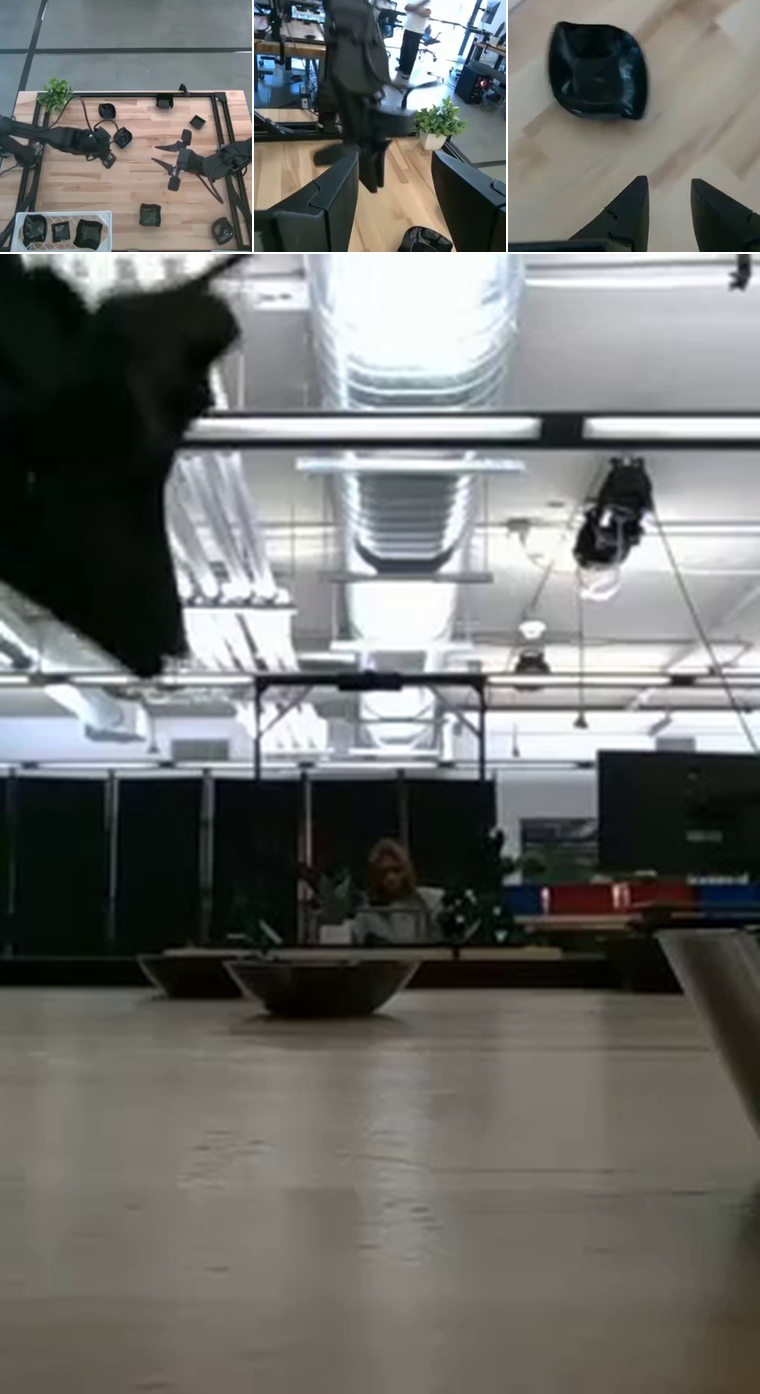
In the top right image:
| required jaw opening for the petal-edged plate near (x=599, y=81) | 8.3 cm. |
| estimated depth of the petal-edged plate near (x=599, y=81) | 23.8 cm. |
